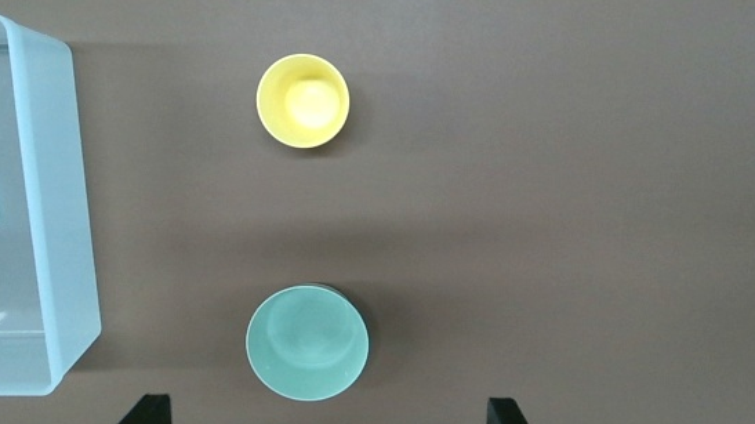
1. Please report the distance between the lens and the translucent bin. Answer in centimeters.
About 56.1 centimeters
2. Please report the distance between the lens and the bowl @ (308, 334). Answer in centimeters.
About 56.1 centimeters
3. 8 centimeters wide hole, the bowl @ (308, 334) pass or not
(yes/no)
No
